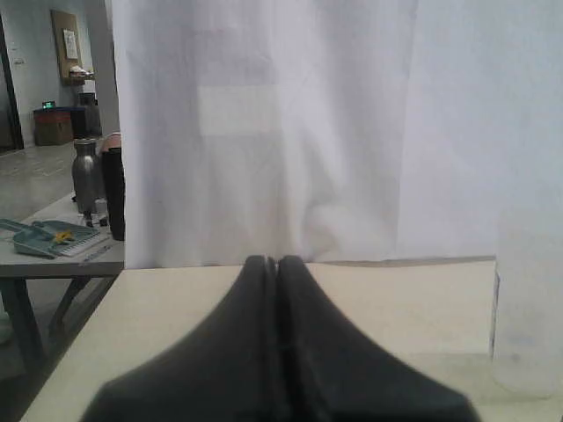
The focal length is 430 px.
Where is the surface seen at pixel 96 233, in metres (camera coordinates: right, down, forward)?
(-0.373, 0.086, 0.886)

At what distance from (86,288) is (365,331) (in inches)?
32.99

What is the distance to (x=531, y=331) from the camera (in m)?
0.405

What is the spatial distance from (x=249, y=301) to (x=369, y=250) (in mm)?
634

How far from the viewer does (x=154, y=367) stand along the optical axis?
63 mm

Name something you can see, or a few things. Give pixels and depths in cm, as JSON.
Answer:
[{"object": "grey metal bottle", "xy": [84, 177], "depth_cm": 101.7}]

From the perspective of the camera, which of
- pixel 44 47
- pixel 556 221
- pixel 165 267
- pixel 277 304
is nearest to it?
pixel 277 304

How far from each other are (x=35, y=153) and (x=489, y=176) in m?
4.928

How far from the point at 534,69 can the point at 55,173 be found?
12.662 feet

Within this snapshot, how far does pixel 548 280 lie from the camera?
0.388m

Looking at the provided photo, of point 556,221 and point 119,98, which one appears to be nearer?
point 556,221

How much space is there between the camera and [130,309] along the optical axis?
59.9 centimetres

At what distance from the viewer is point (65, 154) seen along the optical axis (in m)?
4.514

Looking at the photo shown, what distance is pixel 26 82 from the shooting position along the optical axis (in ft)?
14.008

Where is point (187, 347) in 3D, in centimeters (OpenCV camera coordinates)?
(-1.5, 2.5, 7.0)

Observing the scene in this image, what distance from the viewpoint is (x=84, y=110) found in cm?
439.3

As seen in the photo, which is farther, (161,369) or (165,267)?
(165,267)

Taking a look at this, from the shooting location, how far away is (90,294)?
1098mm
